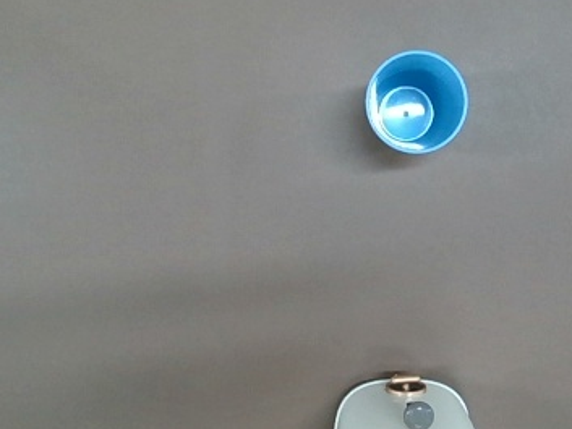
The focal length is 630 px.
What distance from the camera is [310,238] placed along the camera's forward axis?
63.2 centimetres

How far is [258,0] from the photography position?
0.620 meters

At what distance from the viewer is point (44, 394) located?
2.220 feet

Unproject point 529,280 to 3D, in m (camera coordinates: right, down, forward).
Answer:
(0.246, 0.067, 0.610)

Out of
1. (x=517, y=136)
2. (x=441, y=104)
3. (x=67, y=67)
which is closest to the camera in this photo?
(x=441, y=104)

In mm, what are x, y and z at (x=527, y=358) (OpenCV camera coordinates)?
(248, 148, 616)

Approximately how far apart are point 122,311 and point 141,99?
215 mm

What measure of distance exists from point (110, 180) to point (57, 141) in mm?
65

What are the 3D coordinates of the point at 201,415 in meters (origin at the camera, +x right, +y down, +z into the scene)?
(-0.087, 0.211, 0.660)

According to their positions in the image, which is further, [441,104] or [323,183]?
[323,183]

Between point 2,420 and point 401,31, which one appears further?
point 2,420

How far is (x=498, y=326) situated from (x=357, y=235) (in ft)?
0.563

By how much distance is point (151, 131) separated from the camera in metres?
0.641

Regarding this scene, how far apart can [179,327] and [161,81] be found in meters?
0.247

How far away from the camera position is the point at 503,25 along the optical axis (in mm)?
595

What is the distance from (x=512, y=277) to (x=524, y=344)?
71mm

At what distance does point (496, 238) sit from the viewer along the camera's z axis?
61.0cm

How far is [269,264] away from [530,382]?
29.5cm

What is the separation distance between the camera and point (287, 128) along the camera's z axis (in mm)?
626

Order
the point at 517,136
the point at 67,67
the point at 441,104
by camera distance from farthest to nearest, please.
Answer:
the point at 67,67 → the point at 517,136 → the point at 441,104

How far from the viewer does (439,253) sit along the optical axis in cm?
61.8

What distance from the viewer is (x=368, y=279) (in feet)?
2.061
